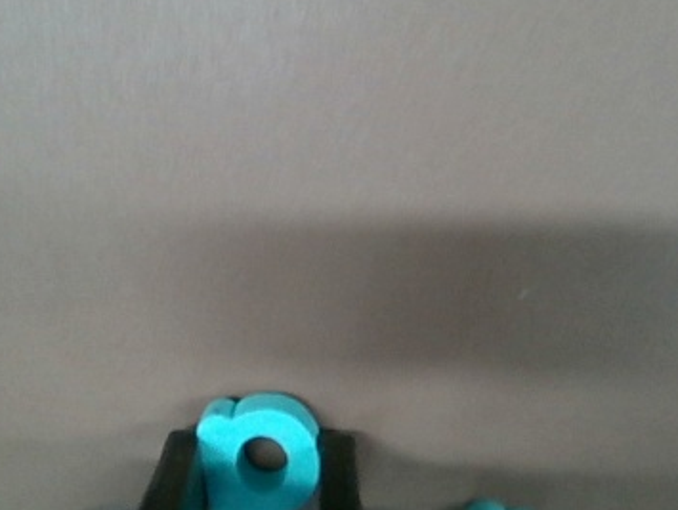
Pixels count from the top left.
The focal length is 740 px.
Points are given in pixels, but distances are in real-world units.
how far is it the spot at pixel (92, 31) to the spot at pixel (224, 306)
Approx. 64 millimetres.
Please report the distance between the lens and the spot at pixel (92, 31).
Approx. 149 millimetres.
Estimate depth: the spot at pixel (6, 472).
Approx. 167 millimetres.
